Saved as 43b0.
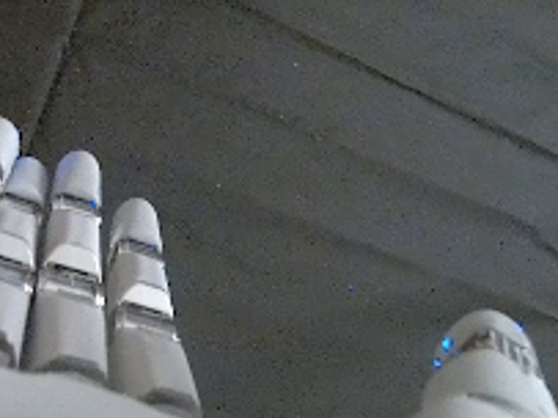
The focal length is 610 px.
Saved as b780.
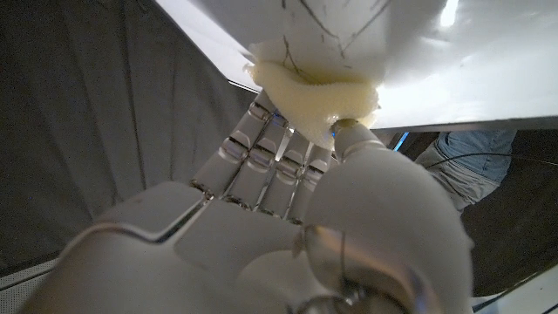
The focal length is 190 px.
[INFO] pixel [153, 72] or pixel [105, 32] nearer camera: pixel [105, 32]
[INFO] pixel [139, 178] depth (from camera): 639 mm
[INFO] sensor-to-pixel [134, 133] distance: 570 mm
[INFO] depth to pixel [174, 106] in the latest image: 594 mm
